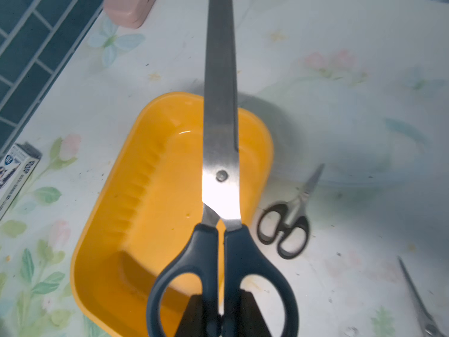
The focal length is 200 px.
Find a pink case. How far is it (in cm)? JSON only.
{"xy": [126, 13], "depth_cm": 34.5}
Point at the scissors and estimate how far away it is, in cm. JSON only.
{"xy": [290, 210], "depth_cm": 24.9}
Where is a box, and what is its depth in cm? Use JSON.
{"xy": [23, 159], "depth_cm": 32.1}
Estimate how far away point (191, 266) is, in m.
0.081
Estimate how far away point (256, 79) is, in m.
0.299
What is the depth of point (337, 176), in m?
0.248
